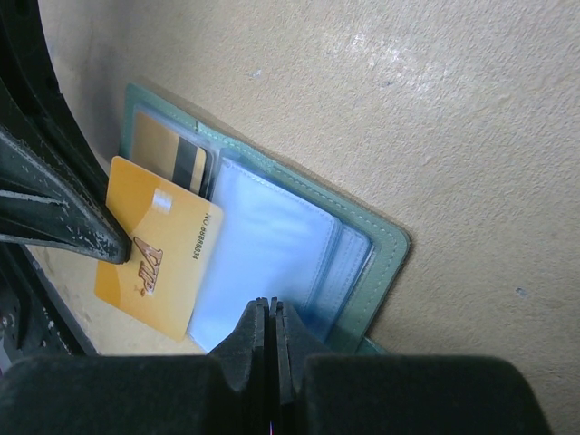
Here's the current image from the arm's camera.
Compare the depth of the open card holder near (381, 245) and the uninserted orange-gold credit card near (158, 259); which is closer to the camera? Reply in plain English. That's the open card holder.
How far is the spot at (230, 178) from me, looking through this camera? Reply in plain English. I'd estimate 6.2 in.
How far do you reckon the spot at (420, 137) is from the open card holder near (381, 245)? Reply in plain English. Best guess: 1.4 in.
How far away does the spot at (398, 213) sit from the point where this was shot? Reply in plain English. Roughly 5.0 in from the viewpoint.
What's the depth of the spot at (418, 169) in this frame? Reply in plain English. It's about 4.8 in away.
